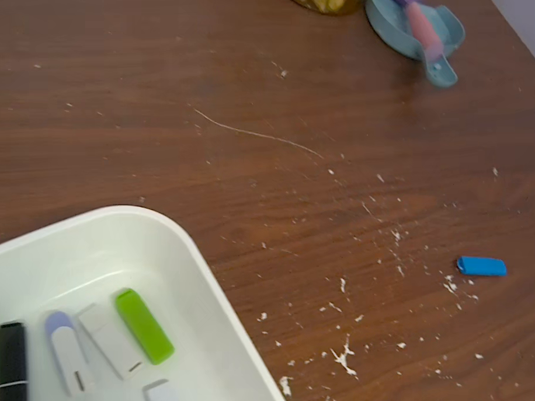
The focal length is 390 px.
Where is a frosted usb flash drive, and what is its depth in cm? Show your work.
Pixel: (96, 320)
Edge pixels: (87, 307), (135, 373)
Size in the image = sqrt((135 - 87)**2 + (373 - 307)**2) = 82 px
Actual size ~ 5.8 cm
Depth = focal length * actual size / size in the image = 390 * 5.8 / 82 = 27.6 cm
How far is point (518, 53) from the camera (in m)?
0.597
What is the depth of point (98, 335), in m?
0.286
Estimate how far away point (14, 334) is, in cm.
26.9
